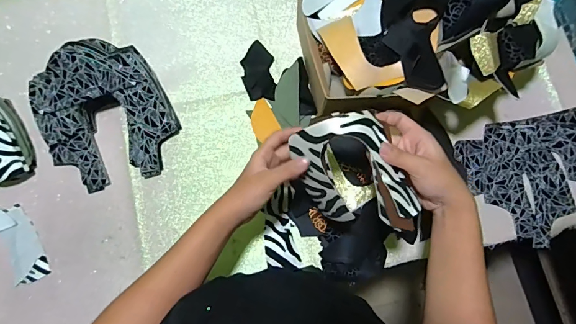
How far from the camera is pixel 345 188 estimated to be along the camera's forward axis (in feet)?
1.74

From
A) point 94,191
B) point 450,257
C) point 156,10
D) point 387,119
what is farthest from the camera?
point 156,10

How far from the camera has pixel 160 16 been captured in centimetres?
64.5

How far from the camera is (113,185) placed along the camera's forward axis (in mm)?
575

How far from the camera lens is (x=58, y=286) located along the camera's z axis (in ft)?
1.76

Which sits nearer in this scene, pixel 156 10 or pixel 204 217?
pixel 204 217

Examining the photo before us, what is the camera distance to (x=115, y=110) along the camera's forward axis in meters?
0.61

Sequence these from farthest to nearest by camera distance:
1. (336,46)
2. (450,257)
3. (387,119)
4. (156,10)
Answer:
(156,10), (336,46), (387,119), (450,257)

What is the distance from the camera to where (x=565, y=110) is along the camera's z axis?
22.76 inches

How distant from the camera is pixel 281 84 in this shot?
593mm

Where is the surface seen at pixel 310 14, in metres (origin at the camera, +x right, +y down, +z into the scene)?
(0.032, -0.215, 0.525)

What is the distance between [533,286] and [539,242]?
82.5 cm

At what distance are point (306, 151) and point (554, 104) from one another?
0.46 metres

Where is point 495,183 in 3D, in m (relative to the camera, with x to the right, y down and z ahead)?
(0.328, 0.034, 0.566)

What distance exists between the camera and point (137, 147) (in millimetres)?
566

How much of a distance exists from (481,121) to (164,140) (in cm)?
52.1

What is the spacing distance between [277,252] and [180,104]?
29.1 centimetres

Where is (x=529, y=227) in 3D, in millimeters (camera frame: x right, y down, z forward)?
(372, 101, 553)

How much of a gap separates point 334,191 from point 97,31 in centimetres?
52.6

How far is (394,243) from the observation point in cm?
55.4

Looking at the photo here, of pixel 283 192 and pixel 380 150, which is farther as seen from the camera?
pixel 283 192

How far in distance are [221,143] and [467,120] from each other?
409mm
